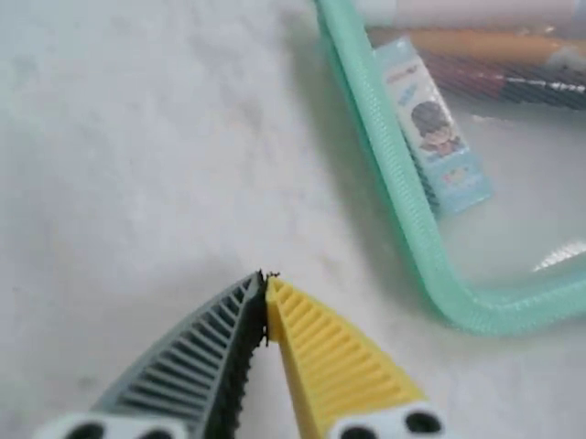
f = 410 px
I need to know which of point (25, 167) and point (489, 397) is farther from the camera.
Point (25, 167) lies farther out.
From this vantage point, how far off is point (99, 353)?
155 millimeters, roughly.
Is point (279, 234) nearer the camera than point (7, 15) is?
yep
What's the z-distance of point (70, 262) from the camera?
Its depth is about 165 millimeters.
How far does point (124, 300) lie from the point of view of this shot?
It's 158 millimeters away.
